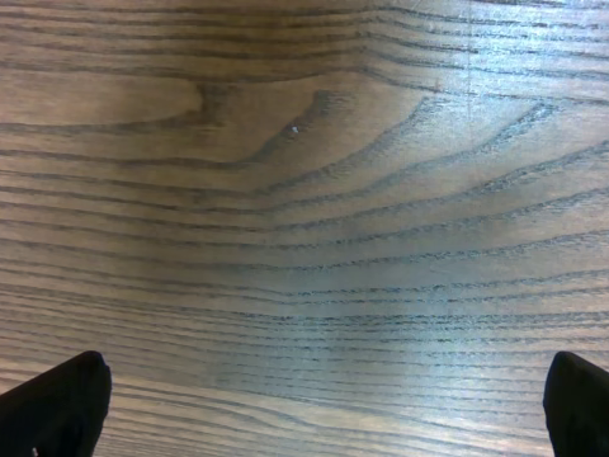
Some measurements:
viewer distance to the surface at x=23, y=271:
6.5 inches
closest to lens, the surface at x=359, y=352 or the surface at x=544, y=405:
The surface at x=544, y=405
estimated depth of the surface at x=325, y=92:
4.8 inches
